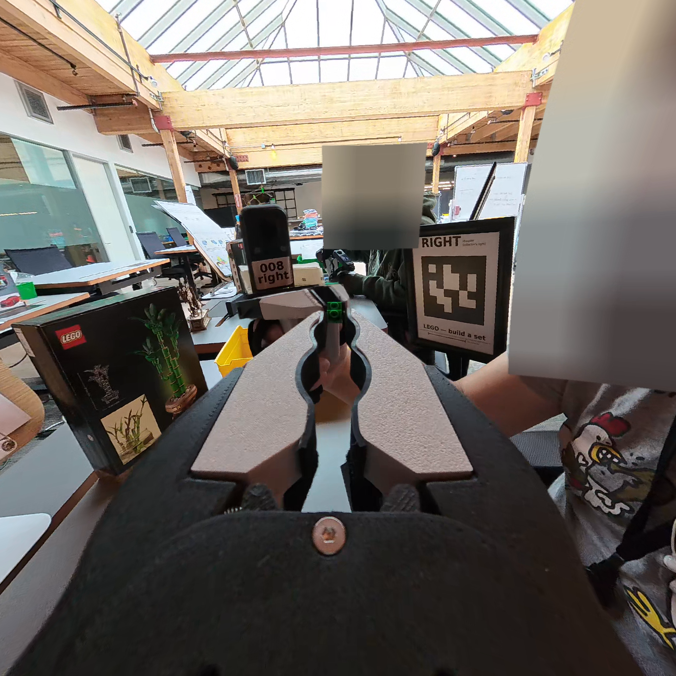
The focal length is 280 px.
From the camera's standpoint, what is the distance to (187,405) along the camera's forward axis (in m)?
0.520

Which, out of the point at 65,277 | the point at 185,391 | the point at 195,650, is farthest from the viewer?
the point at 65,277

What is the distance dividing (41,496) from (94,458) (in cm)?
10.3

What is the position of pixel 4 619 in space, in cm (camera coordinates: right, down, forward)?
(-33.9, 28.6, 28.8)

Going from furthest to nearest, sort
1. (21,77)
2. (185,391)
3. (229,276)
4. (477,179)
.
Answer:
(21,77) → (477,179) → (229,276) → (185,391)

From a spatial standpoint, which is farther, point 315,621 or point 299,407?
point 299,407

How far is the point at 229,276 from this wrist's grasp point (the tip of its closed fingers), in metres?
1.331

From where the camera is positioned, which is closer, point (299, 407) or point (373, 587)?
point (373, 587)

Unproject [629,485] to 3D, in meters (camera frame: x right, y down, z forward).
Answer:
(0.277, 0.140, 0.270)

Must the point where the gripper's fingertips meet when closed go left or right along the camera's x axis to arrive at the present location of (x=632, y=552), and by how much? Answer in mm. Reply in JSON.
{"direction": "right", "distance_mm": 268}

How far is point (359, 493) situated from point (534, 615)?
0.377 m

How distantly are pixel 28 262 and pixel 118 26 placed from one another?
14.230ft

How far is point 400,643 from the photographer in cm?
3.9

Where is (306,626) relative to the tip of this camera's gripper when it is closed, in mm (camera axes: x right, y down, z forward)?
(-4, 56, -112)

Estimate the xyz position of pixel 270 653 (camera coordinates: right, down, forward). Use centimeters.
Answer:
(-0.9, 4.3, 3.8)

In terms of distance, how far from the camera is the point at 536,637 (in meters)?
0.040

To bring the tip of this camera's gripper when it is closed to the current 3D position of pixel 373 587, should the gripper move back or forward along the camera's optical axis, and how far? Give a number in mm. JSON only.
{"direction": "back", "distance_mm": 109}

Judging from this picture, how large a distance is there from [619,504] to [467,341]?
1.384 ft

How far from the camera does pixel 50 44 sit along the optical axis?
3750 millimetres

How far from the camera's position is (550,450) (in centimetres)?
56.1

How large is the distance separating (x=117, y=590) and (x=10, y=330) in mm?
2338

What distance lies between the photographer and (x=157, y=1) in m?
4.282

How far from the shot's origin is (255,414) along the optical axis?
0.257 feet

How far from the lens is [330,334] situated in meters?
0.192

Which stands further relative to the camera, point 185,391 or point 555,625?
point 185,391

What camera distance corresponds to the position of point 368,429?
0.074 metres

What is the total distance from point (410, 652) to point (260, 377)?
69 mm
